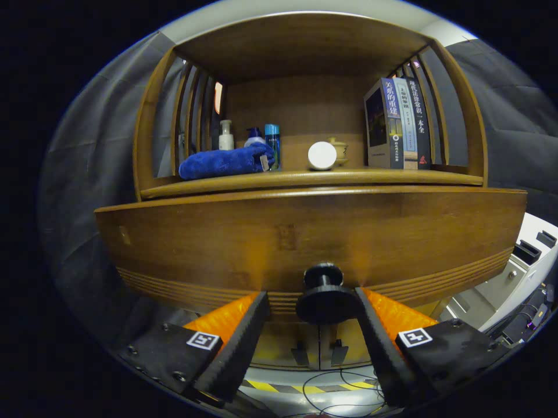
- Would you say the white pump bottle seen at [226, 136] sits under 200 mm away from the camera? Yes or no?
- no
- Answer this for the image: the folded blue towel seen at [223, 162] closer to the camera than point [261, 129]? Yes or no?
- yes
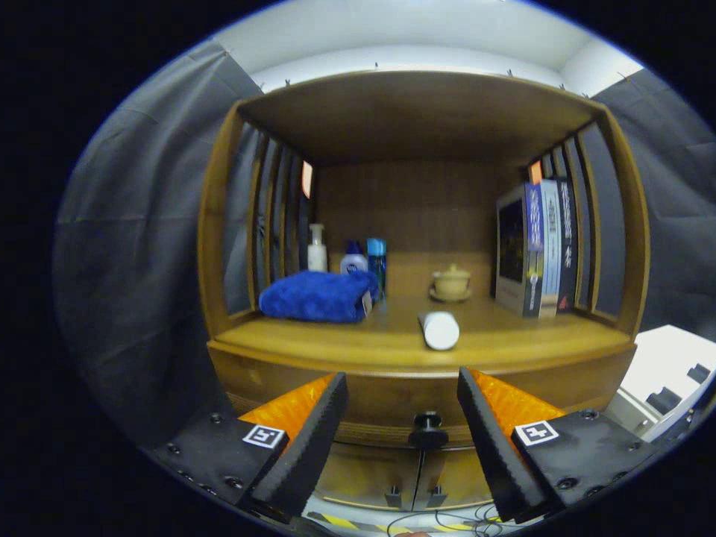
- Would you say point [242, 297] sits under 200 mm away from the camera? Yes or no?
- no
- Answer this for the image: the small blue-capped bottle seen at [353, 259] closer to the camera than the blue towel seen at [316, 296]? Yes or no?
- no
